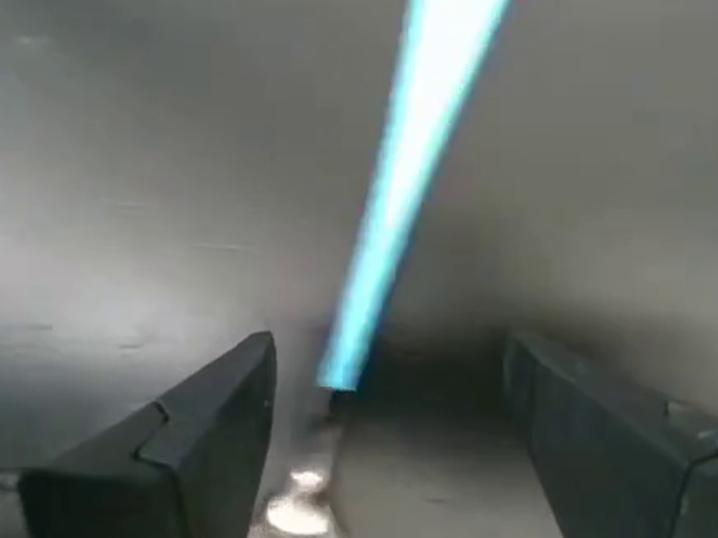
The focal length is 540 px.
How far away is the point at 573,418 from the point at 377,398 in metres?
0.055

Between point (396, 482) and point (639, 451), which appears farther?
point (396, 482)

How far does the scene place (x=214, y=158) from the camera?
135 mm

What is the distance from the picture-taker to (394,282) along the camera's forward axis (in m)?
0.127

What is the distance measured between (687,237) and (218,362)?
10.2 cm

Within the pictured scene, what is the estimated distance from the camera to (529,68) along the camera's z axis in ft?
0.403

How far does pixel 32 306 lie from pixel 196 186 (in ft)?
0.189

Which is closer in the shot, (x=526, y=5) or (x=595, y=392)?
(x=595, y=392)

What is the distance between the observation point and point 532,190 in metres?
0.122

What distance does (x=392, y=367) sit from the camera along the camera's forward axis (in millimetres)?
127

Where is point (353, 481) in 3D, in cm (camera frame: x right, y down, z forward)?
(-0.1, 5.1, 12.8)

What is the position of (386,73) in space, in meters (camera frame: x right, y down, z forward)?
(0.006, -0.047, 0.128)

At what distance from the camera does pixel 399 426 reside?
0.416 ft

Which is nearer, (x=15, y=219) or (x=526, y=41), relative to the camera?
(x=526, y=41)

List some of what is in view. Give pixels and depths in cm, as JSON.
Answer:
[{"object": "teal-handled fork", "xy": [417, 147], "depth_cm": 12.4}]

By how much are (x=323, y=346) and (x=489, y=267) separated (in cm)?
4.4

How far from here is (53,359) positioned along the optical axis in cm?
14.1

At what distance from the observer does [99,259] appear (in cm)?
14.0
